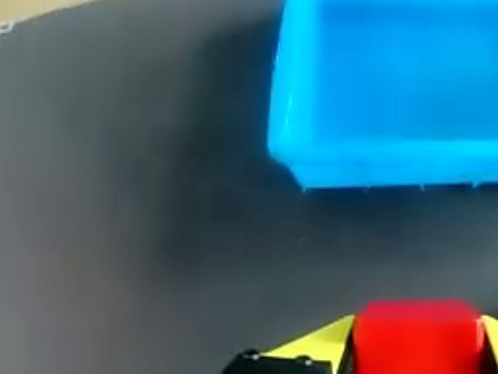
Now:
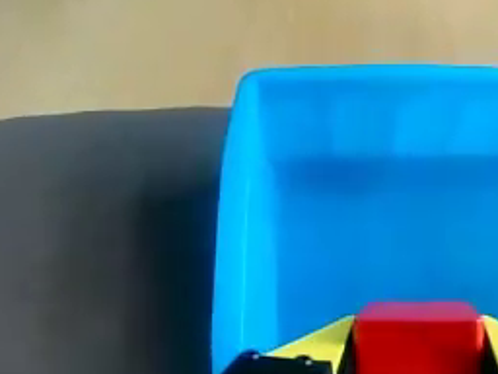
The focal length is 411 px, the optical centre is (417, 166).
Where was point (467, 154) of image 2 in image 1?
[466, 4]
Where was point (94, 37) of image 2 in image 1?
out of view
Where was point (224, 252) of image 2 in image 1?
[292, 23]
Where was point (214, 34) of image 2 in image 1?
out of view
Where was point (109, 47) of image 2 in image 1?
out of view
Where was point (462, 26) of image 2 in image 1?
out of view
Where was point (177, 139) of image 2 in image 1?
out of view
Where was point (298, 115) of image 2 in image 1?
out of view
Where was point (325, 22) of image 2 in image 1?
out of view
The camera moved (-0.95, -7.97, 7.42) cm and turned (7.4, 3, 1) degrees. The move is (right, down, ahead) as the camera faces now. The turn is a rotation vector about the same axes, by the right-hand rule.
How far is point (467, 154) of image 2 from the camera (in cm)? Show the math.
Same point in image 1: (466, 4)
Lens distortion: too large to triangulate
Estimated depth ≈ 24.1 cm
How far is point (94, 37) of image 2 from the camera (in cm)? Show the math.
Same point in image 1: out of view, so can't triangulate
Estimated depth ≈ 110.5 cm
